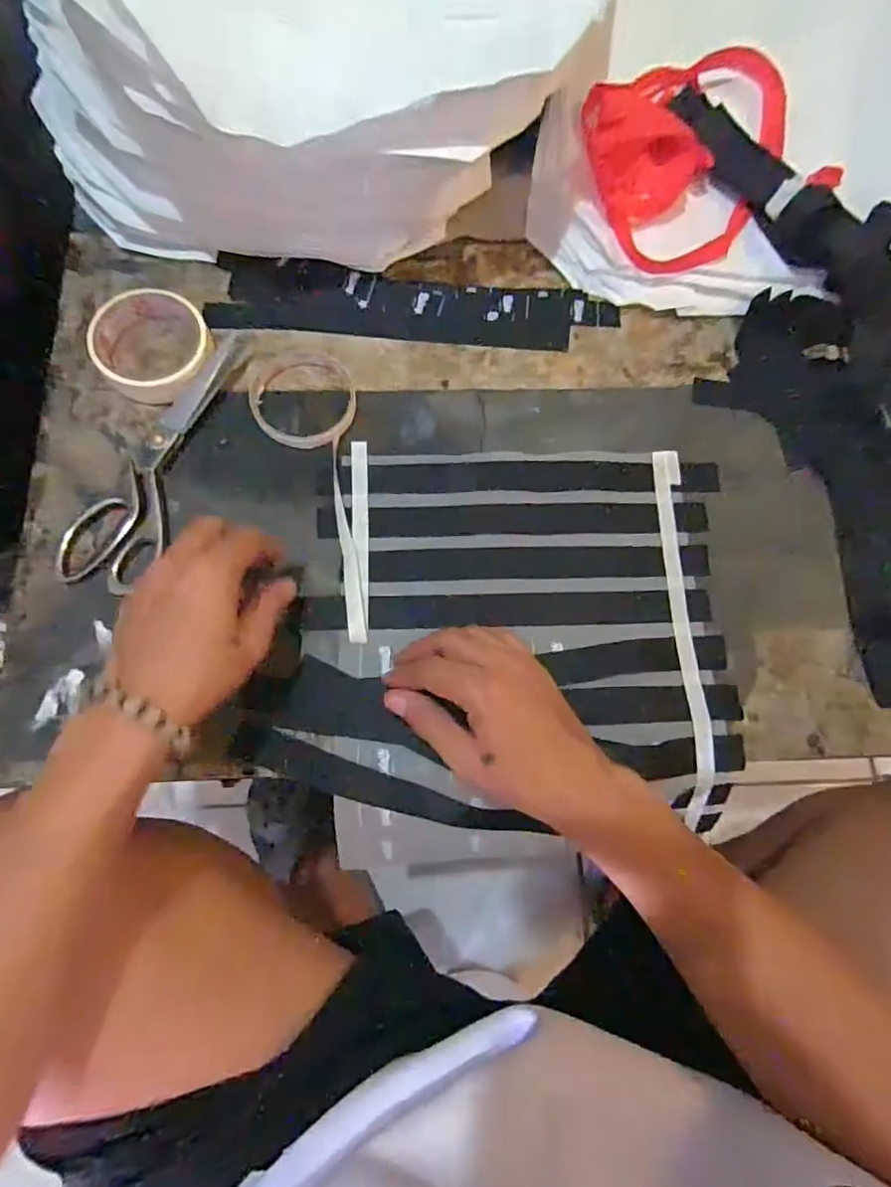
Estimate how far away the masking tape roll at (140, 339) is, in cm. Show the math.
Edge pixels: (85, 343), (211, 343)
True size parallel to the image plane ≈ 10.1 cm
Size in pixels = 211 - 85 = 126 px
Focal length ≈ 590 px
Depth = focal length * true size / size in pixels = 590 * 10.1 / 126 = 47.3 cm
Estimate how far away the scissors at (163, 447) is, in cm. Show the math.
Edge pixels: (250, 340), (58, 578)
True size parallel to the image plane ≈ 23.7 cm
Size in pixels = sqrt((250 - 58)^2 + (578 - 340)^2) = 306 px
Depth = focal length * true size / size in pixels = 590 * 23.7 / 306 = 45.7 cm
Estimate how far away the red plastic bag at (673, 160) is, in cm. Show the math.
Edge pixels: (682, 67), (682, 274)
True size parallel to the image plane ≈ 17.8 cm
Size in pixels = 274 - 67 = 207 px
Depth = focal length * true size / size in pixels = 590 * 17.8 / 207 = 50.7 cm
